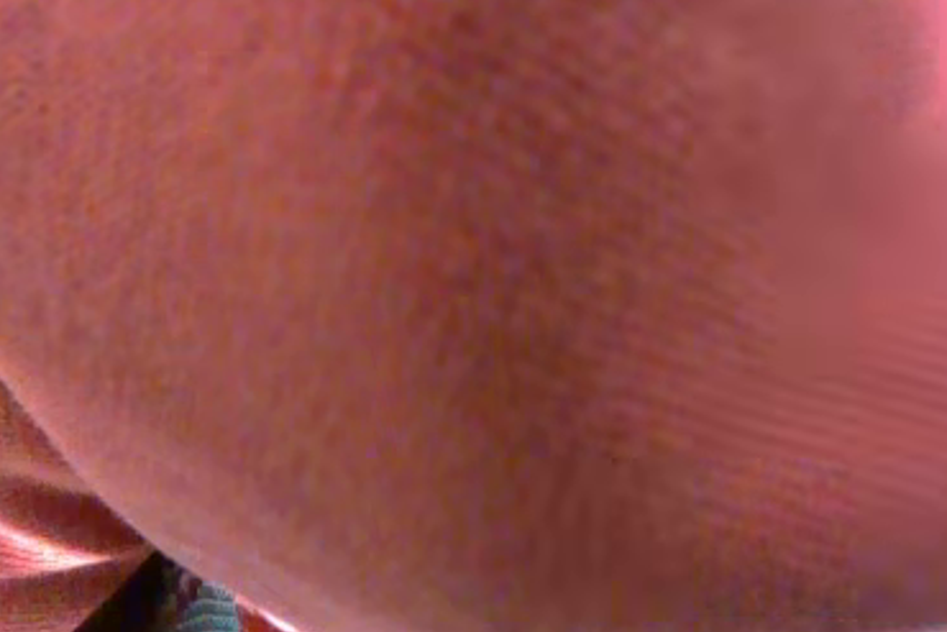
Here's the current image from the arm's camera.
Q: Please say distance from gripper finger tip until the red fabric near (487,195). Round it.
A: That's about 5cm.
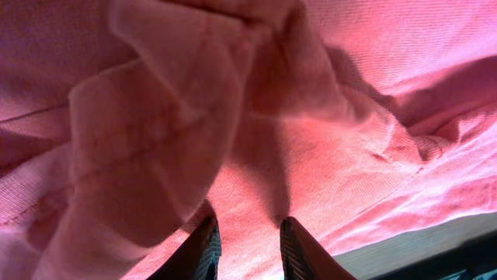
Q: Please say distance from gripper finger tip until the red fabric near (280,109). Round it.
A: That's about 5cm.
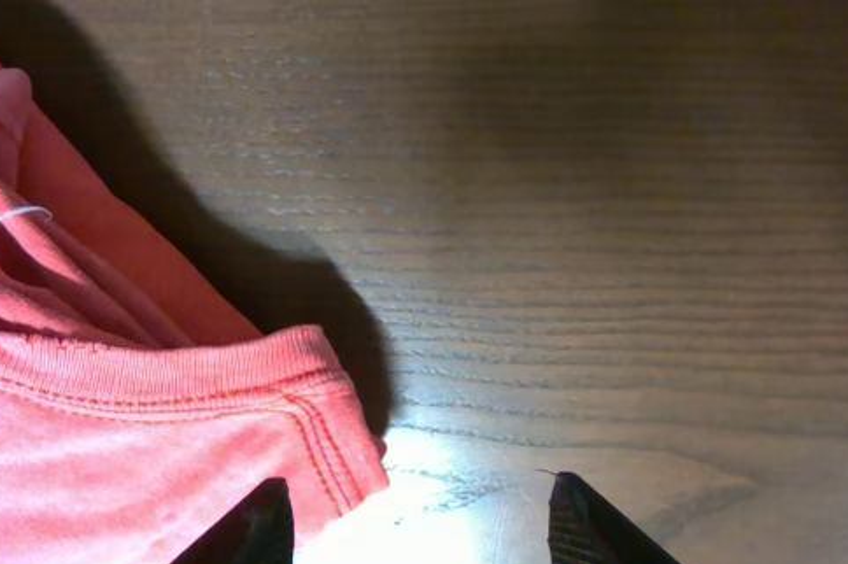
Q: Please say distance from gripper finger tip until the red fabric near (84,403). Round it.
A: That's about 9cm.
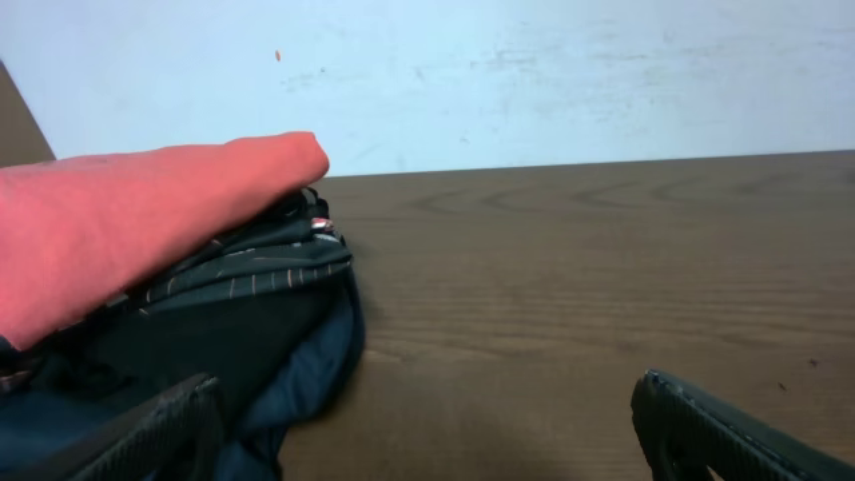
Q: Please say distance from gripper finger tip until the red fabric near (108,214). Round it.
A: That's about 21cm.
